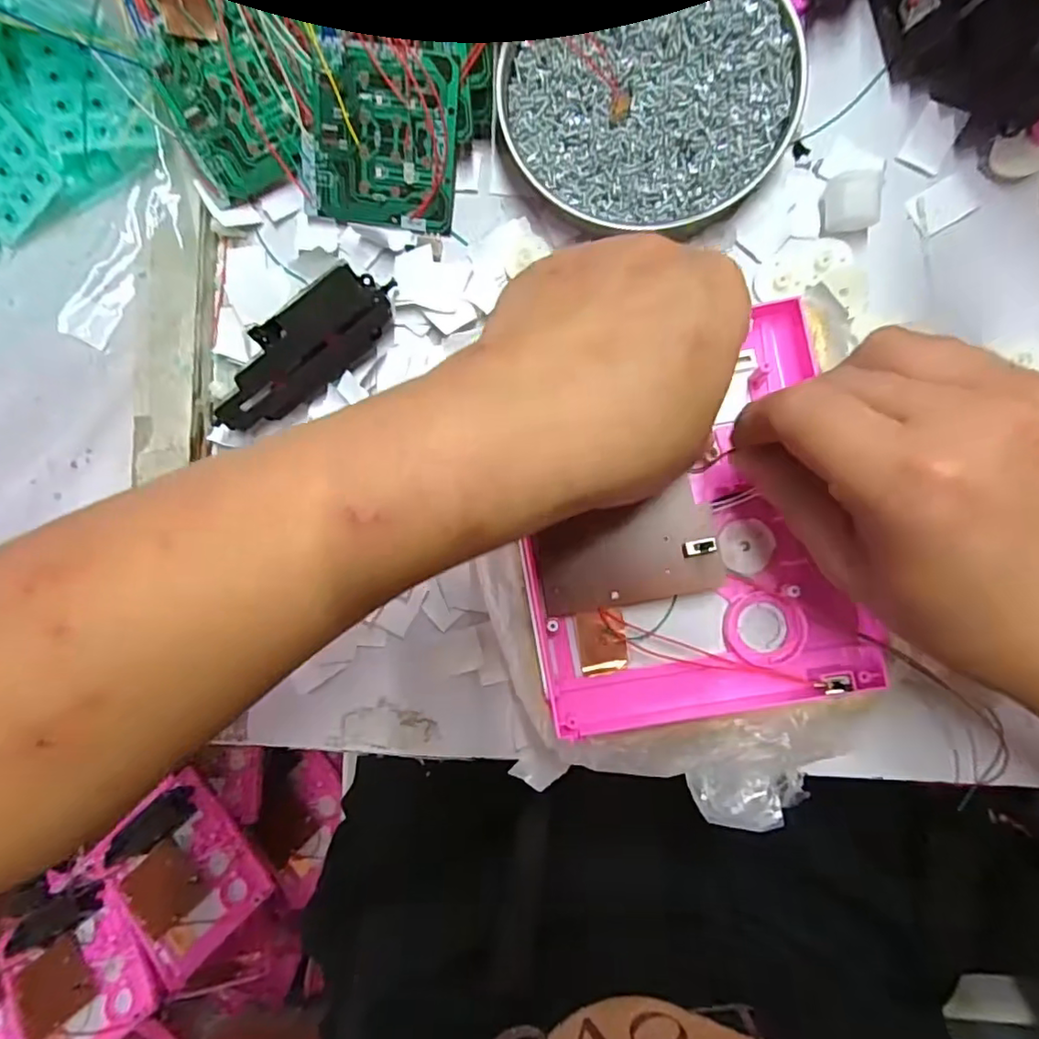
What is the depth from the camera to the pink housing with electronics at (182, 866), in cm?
62.2
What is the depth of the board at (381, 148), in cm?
28.0
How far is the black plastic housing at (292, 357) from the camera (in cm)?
27.9
